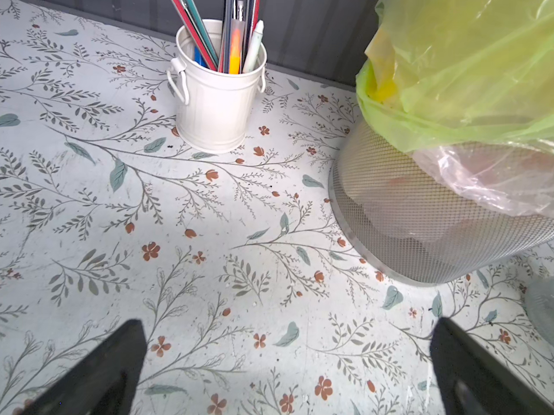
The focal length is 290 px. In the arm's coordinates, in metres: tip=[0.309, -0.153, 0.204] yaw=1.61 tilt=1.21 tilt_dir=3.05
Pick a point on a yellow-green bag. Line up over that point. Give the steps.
Yellow-green bag: pixel (530, 47)
Where the gripper would land: (213, 395)
Offset right in the picture ≈ 0.106 m
Offset up in the picture ≈ 0.112 m
Picture right, in the arm's axes = (cos(yaw), sin(yaw)) = (cos(1.61), sin(1.61)) = (-0.039, 0.999)
Picture up, in the arm's axes = (-sin(yaw), cos(yaw)) = (-0.999, -0.039)
Move = offset right * picture right + offset up * picture up = 0.106 * (-0.039, 0.999) + 0.112 * (-0.999, -0.039) = (-0.116, 0.102) m
New position = tip + move = (0.309, -0.153) + (-0.116, 0.102) = (0.193, -0.051) m
Length of the move = sqrt((-0.116)^2 + 0.102^2) = 0.154 m
Already lined up (within 0.02 m)? 0.154 >= 0.02, so no
